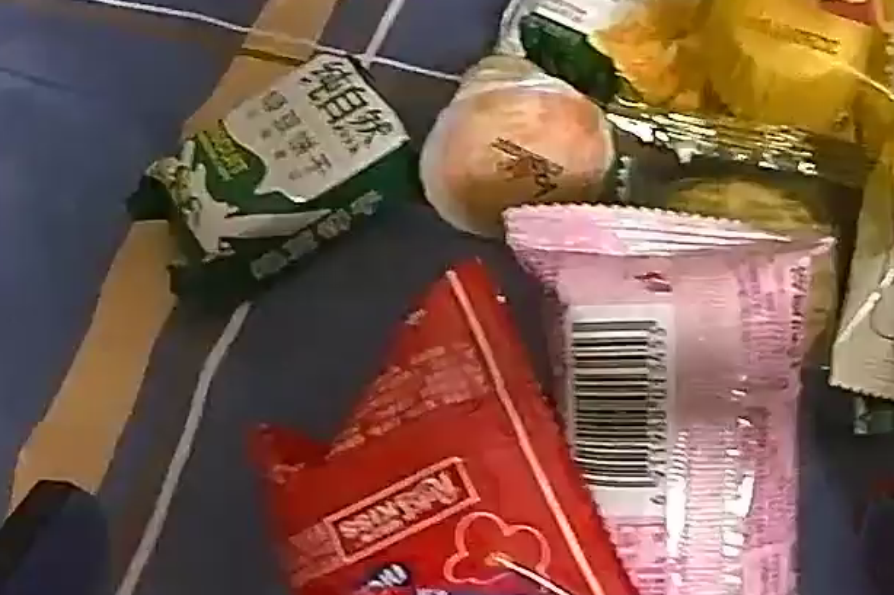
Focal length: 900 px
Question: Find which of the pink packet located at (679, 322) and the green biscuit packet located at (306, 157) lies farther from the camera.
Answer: The green biscuit packet

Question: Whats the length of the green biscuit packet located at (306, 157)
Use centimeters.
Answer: 6.6 centimetres

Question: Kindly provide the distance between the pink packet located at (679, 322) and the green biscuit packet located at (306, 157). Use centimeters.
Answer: 10.8 centimetres

